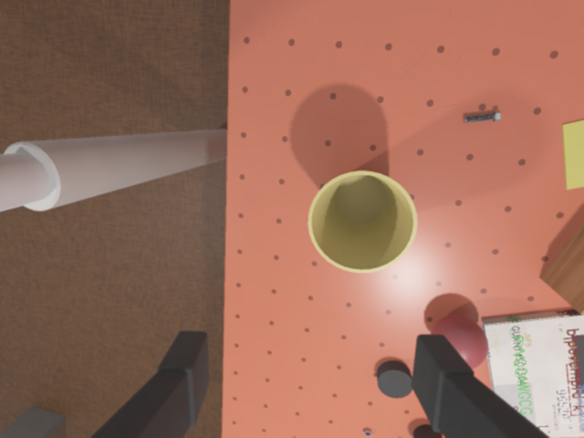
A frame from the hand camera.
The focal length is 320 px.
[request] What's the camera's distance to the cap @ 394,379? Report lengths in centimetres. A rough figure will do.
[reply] Maybe 40cm.
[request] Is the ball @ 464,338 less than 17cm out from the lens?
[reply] No
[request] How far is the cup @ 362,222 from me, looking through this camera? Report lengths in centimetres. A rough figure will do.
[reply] It's about 36cm away.
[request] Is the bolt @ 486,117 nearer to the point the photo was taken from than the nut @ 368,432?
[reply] Yes
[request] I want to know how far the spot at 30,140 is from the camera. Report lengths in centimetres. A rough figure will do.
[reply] I'd estimate 116cm.
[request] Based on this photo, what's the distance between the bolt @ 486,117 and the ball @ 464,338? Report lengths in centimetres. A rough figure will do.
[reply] Just about 22cm.
